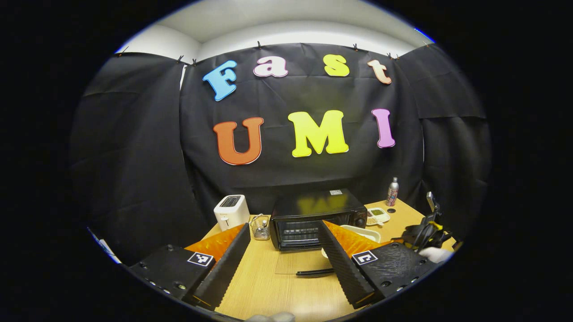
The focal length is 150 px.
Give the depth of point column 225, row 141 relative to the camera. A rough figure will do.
80 centimeters

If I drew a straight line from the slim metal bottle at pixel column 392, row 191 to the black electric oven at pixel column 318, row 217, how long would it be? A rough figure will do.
52 centimeters

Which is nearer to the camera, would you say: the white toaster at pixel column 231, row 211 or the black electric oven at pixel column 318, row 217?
the black electric oven

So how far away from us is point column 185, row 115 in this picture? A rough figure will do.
73 centimeters

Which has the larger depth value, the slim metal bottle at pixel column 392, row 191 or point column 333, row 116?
point column 333, row 116

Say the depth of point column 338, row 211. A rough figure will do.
41 centimeters

